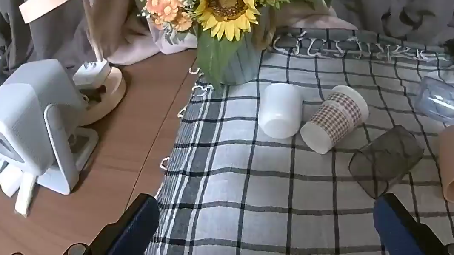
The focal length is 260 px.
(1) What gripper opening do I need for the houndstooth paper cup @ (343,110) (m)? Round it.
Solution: 0.06 m.
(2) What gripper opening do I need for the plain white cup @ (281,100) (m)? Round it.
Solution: 0.06 m.
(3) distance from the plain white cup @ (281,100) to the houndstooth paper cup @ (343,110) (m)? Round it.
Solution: 0.09 m.
